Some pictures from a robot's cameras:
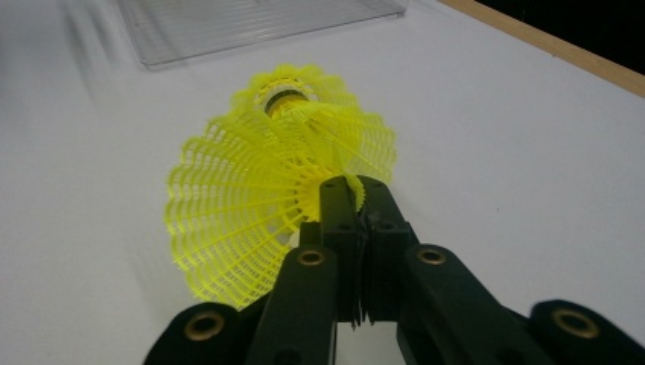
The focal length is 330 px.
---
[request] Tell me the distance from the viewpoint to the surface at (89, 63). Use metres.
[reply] 0.240 m
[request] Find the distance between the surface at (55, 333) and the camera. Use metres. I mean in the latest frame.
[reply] 0.121 m
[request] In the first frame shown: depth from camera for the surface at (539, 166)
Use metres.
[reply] 0.197 m
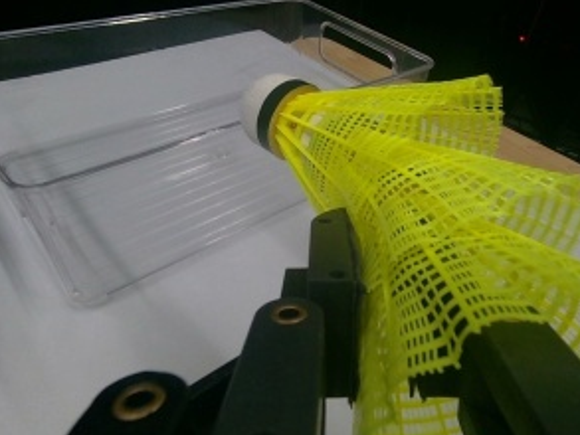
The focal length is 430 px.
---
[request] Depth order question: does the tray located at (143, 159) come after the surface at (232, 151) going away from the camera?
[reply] No
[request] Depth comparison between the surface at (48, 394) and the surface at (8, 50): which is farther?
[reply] The surface at (8, 50)
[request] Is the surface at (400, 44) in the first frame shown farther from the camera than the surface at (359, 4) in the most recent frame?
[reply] No
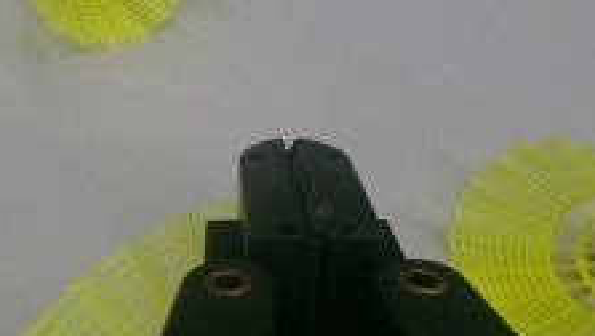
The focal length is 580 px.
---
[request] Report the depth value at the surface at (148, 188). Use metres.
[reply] 0.181 m
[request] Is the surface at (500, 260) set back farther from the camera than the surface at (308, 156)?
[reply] Yes
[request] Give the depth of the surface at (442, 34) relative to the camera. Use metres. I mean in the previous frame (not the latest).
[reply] 1.351 m
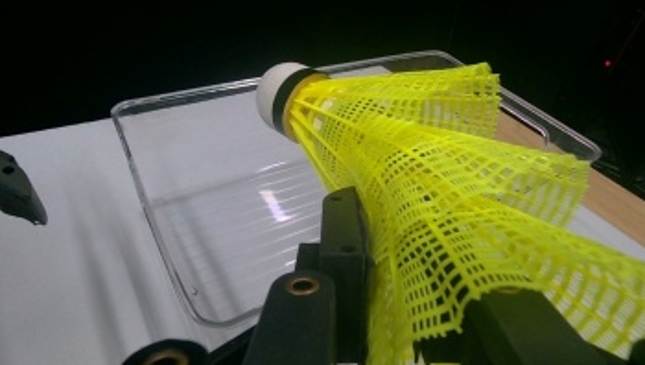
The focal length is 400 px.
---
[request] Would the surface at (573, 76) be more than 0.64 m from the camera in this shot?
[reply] Yes
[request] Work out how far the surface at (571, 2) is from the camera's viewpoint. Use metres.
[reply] 1.160 m
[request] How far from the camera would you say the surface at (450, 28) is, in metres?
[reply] 1.327 m
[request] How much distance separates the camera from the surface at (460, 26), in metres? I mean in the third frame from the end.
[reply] 1.315 m
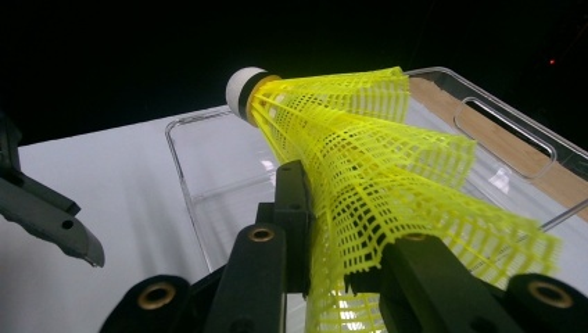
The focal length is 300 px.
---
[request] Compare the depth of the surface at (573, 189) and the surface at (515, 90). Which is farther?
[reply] The surface at (515, 90)
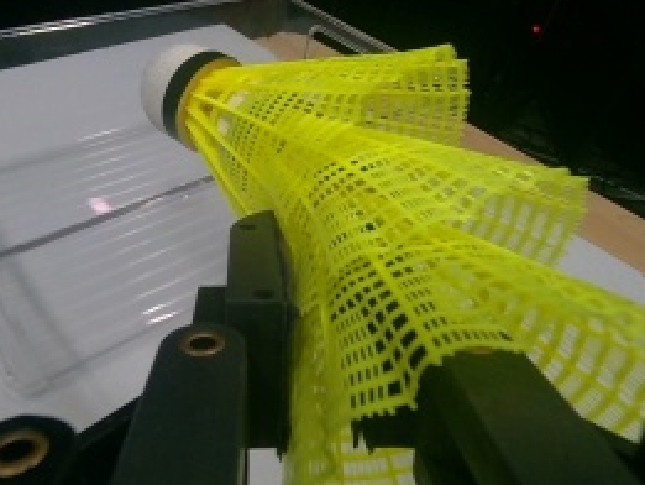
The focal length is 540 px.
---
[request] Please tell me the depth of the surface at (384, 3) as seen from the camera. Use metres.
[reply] 1.391 m
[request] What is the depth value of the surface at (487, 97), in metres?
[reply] 1.717 m
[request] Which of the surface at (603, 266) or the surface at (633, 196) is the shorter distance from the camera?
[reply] The surface at (603, 266)
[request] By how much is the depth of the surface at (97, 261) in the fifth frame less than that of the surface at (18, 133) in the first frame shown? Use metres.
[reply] 0.085 m
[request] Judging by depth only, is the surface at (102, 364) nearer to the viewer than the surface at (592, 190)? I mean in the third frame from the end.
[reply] Yes
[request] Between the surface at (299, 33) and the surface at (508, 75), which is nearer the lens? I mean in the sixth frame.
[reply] The surface at (299, 33)
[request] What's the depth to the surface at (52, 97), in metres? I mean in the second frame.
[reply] 0.307 m
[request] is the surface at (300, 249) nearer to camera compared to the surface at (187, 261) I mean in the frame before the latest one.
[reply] Yes
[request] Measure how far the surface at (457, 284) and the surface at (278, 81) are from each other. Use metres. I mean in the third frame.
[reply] 0.157 m
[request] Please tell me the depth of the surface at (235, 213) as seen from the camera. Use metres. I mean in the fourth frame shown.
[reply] 0.278 m
